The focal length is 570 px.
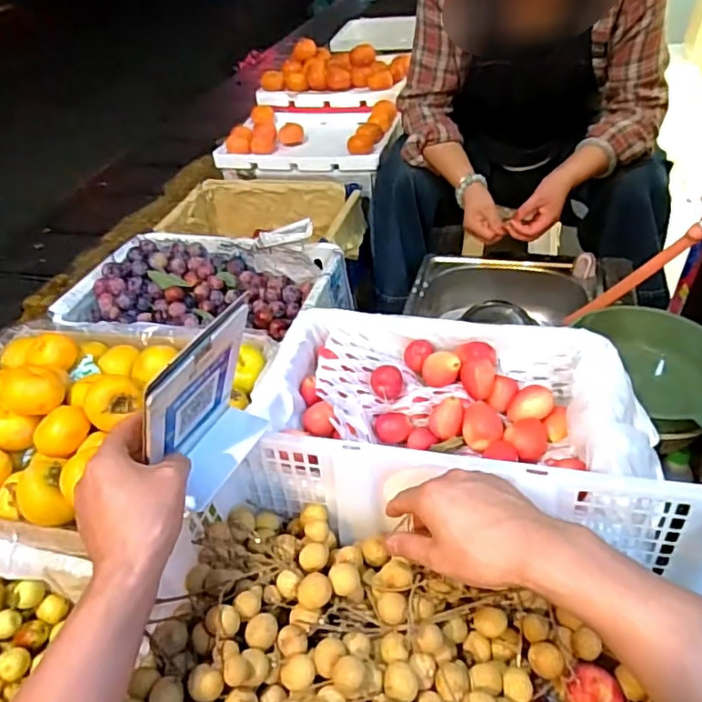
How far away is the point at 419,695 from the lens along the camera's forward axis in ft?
1.434

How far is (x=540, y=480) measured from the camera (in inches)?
18.33

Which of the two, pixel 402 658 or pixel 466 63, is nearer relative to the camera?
pixel 402 658

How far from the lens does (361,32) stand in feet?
7.848

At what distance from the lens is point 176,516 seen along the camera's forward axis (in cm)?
41.6

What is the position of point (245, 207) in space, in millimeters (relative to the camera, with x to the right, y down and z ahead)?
(-267, -365, 1451)

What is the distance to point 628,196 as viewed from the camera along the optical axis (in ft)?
3.595

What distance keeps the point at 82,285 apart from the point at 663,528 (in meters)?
1.008

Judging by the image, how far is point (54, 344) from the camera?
2.720 feet

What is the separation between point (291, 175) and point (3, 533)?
1018 millimetres

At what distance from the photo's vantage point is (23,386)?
70.7cm

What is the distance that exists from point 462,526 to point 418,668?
0.455 feet

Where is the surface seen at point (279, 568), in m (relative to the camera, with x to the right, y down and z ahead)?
(-0.063, 0.192, 0.504)

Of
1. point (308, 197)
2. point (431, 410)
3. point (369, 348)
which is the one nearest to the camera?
point (431, 410)

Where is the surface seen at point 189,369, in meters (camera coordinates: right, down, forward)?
(-0.116, 0.013, 0.410)

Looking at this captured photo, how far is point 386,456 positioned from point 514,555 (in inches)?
6.35

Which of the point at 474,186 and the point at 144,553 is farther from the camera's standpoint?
the point at 474,186

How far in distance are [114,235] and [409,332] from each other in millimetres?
1675

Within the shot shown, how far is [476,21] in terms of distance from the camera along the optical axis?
1.063 metres

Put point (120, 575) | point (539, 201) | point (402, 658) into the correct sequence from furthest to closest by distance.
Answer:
point (539, 201)
point (402, 658)
point (120, 575)

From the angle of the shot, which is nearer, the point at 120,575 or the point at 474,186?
the point at 120,575

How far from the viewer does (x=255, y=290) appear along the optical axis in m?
1.110

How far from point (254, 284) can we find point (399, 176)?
379 millimetres
